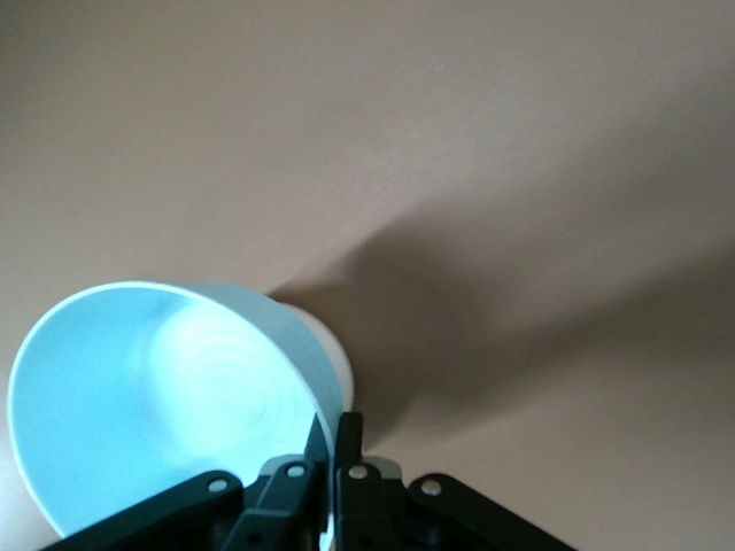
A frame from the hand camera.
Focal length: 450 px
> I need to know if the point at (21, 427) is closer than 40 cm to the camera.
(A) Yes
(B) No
(A) Yes
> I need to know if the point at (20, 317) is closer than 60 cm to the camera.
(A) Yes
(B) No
(A) Yes
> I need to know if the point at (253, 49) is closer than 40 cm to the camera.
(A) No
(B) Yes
(B) Yes
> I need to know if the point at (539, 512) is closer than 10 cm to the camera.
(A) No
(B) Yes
(A) No
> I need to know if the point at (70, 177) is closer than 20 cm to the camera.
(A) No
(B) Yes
(A) No
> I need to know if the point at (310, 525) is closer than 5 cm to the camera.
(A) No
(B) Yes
(A) No
